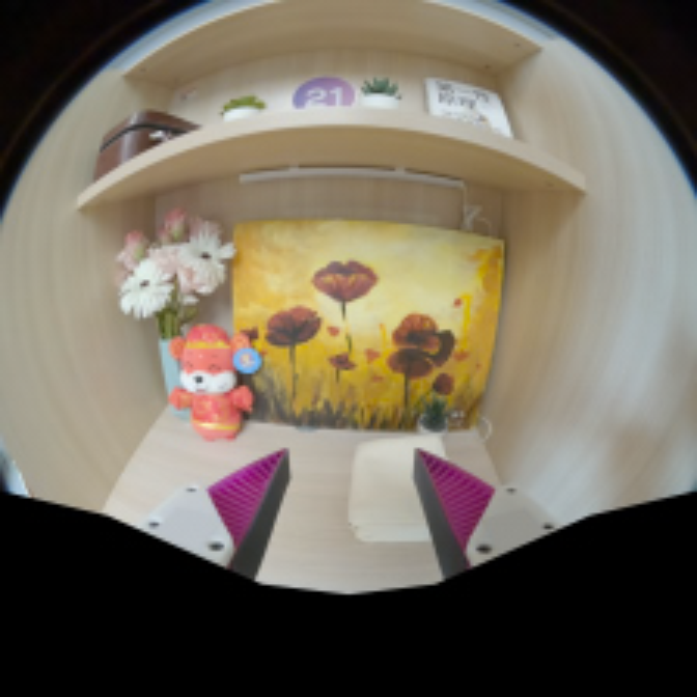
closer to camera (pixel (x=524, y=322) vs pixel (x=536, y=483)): Pixel (x=536, y=483)
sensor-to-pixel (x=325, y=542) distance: 31.8 centimetres
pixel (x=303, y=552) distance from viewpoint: 30.1 centimetres
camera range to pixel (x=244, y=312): 46.7 centimetres
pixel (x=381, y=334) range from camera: 46.9 centimetres
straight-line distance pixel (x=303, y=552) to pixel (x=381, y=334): 37.6 centimetres
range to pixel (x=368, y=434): 52.4 centimetres
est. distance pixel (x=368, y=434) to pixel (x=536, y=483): 33.6 centimetres
